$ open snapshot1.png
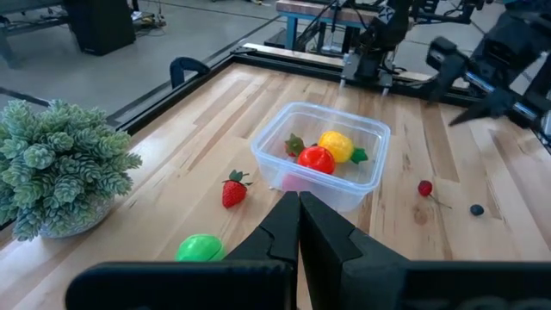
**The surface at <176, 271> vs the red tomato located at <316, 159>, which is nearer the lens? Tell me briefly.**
I'd say the surface at <176, 271>.

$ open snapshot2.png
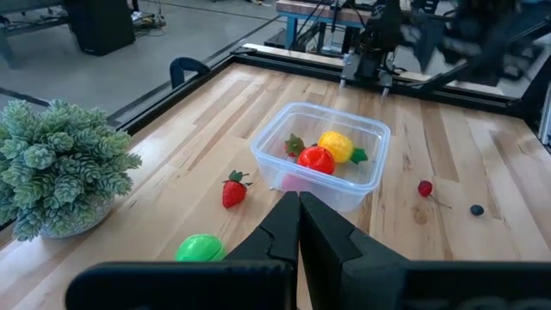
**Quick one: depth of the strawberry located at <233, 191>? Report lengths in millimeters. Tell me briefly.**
Looks like 365 mm.

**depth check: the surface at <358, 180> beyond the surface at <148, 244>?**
yes

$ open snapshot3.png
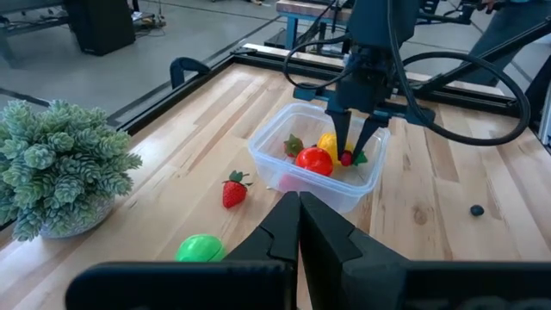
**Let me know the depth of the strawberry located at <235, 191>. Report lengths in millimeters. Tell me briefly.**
Somewhere near 365 mm.

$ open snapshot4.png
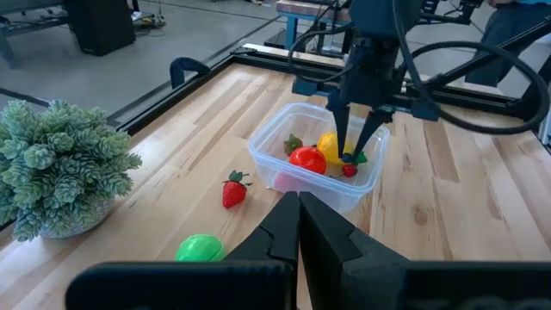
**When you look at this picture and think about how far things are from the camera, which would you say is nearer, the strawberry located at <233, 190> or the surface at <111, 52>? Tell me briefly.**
The strawberry located at <233, 190> is closer.

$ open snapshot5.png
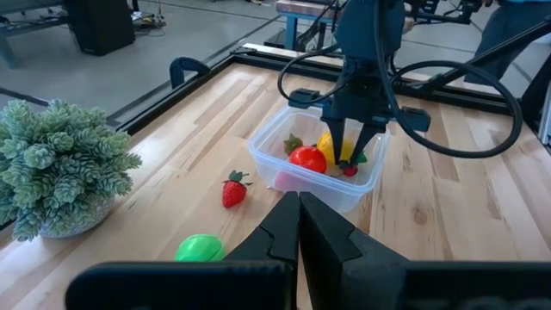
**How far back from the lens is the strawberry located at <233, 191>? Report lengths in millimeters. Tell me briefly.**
Estimated at 362 mm.

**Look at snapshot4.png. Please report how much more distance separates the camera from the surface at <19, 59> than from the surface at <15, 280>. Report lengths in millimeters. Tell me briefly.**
My estimate is 2579 mm.

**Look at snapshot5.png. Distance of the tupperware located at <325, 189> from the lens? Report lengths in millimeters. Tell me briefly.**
That's 335 mm.

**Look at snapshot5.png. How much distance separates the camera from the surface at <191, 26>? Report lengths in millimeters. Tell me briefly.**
That's 4068 mm.

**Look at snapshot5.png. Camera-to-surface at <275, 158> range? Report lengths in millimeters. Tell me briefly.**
It's roughly 347 mm from the lens.

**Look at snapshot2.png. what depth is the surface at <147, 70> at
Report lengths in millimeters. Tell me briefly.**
The depth is 2858 mm.

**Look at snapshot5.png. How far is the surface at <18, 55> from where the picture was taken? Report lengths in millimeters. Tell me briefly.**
It's 2837 mm away.

